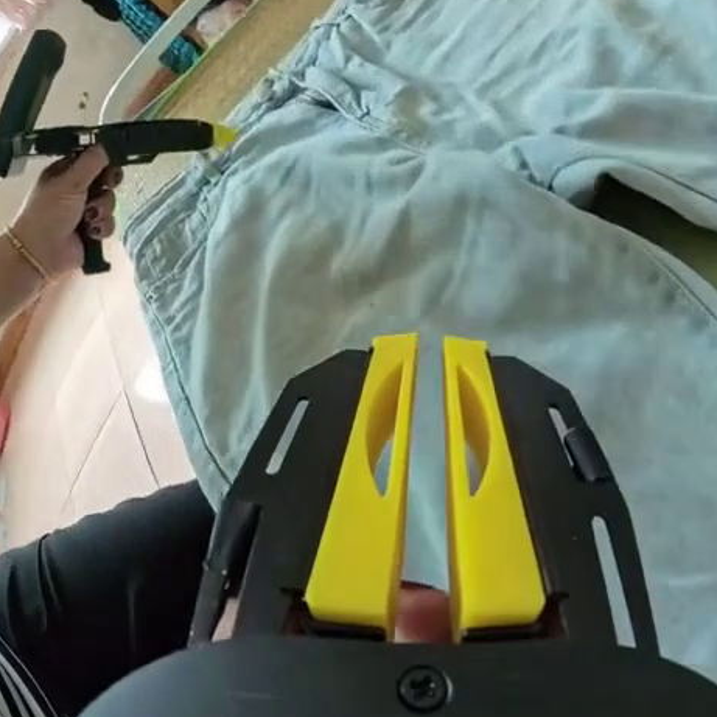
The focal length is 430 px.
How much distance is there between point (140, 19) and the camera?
4.010 ft

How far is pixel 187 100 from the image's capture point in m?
0.463

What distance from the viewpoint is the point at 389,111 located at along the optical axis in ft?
0.802

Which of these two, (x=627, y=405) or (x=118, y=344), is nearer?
(x=627, y=405)

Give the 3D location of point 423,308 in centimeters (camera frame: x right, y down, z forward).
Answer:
(3.0, -2.3, 19.9)

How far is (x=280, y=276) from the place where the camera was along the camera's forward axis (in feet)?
0.834

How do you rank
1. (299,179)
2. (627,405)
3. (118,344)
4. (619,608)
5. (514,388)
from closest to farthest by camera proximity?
(619,608) < (514,388) < (627,405) < (299,179) < (118,344)

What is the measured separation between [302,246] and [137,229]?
212mm

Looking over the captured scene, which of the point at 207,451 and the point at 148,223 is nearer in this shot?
the point at 207,451

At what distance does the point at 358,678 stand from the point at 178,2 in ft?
5.997

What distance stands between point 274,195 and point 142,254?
0.147 m

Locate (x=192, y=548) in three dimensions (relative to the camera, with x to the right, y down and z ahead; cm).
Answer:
(-11.7, 12.8, 27.6)

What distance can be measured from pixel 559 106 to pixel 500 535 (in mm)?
211

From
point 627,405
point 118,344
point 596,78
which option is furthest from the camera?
point 118,344

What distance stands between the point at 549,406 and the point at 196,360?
23.3 cm

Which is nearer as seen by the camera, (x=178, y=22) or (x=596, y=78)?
(x=596, y=78)

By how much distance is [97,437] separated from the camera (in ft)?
3.923

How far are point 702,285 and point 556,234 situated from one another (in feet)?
0.208

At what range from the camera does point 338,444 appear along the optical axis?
0.279 feet

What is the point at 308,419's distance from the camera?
0.091 m

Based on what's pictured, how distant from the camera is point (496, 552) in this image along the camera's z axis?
0.064 meters

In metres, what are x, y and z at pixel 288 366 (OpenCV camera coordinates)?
(-0.037, 0.004, 0.228)

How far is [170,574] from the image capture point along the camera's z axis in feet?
0.864
